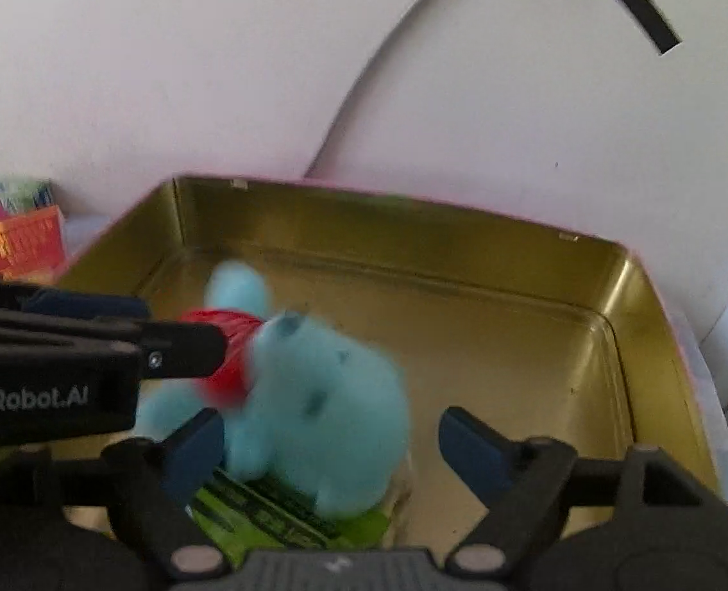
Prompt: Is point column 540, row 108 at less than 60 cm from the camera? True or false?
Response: True

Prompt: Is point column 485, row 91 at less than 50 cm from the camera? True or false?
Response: True

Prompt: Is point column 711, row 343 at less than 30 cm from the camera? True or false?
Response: False

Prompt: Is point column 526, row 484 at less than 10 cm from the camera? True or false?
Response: True

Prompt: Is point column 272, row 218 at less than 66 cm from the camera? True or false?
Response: True

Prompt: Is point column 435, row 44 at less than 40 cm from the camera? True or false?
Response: True

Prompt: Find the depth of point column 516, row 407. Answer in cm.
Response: 27.3

